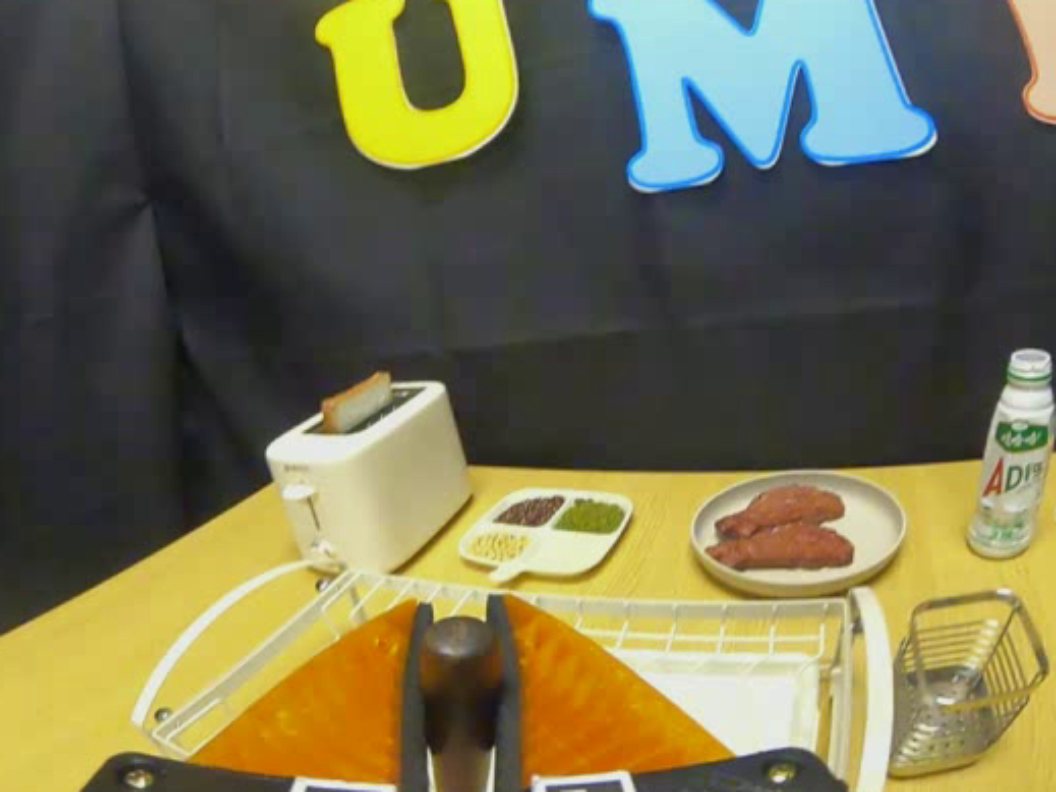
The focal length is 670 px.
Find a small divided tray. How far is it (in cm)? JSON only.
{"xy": [519, 544], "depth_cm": 62.6}
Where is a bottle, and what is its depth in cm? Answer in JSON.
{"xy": [1026, 408], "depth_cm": 36.5}
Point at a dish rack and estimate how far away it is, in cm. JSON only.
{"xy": [764, 662], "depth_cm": 37.5}
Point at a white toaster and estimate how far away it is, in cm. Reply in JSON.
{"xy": [375, 483], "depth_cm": 59.8}
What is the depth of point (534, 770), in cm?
7.5
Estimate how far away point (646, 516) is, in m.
0.67
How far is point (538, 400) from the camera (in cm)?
84.9
